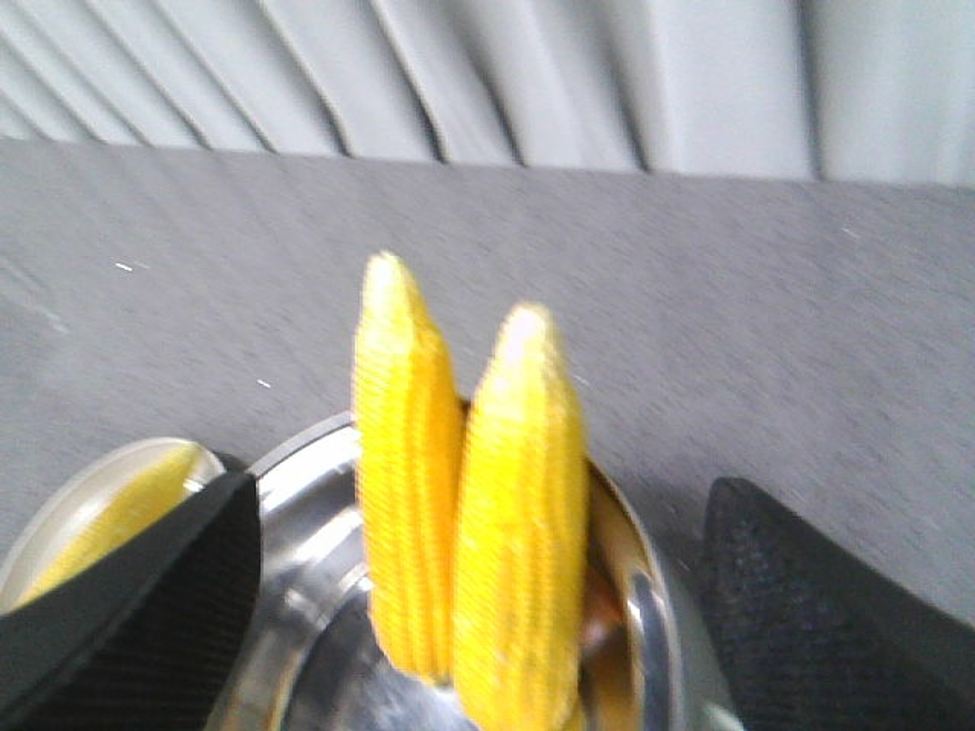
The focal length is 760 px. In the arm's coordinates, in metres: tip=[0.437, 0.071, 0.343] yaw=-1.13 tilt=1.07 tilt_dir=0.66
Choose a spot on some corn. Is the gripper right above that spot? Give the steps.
Corn: pixel (407, 404)
Going straight down, the gripper lands at: (656, 723)
Error right in the picture ≈ -0.075 m
Error up in the picture ≈ 0.112 m
Picture right, in the arm's axes = (cos(yaw), sin(yaw)) = (cos(-1.13), sin(-1.13)) = (0.427, -0.904)
Picture up, in the arm's axes = (-sin(yaw), cos(yaw)) = (0.904, 0.427)
Move = error right × picture right + error up × picture up = -0.075 × (0.427, -0.904) + 0.112 × (0.904, 0.427) = (0.069, 0.116) m
Goal = tip + move = (0.437, 0.071) + (0.069, 0.116) = (0.506, 0.187) m
Length of the move = √(0.069² + 0.116²) = 0.135 m
Lined up (within 0.02 m)? 0.135 ≥ 0.02, so no
